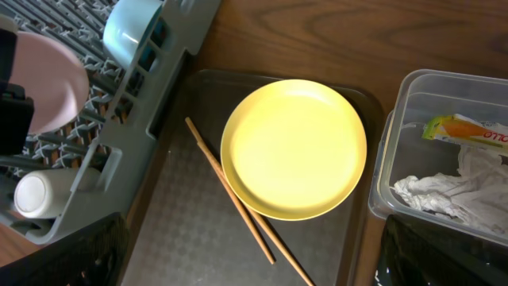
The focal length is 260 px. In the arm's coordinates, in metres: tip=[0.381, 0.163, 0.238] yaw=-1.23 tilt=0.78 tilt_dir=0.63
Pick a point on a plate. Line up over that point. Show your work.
Plate: at (294, 145)
Going straight down, the gripper lands at: (303, 229)
Offset right in the image ≈ -0.008 m
Offset up in the image ≈ 0.107 m
Image right, in the arm's axes = (cos(yaw), sin(yaw)) = (cos(-1.23), sin(-1.23)) = (0.334, -0.942)
Image up, in the arm's axes = (-sin(yaw), cos(yaw)) = (0.942, 0.334)
Move = offset right × image right + offset up × image up = -0.008 × (0.334, -0.942) + 0.107 × (0.942, 0.334) = (0.098, 0.043) m
Target = tip + move = (0.381, 0.163) + (0.098, 0.043) = (0.479, 0.206) m
Length of the move = √(0.098² + 0.043²) = 0.107 m
Lined up to begin with (within 0.02 m)? 0.107 ≥ 0.02, so no
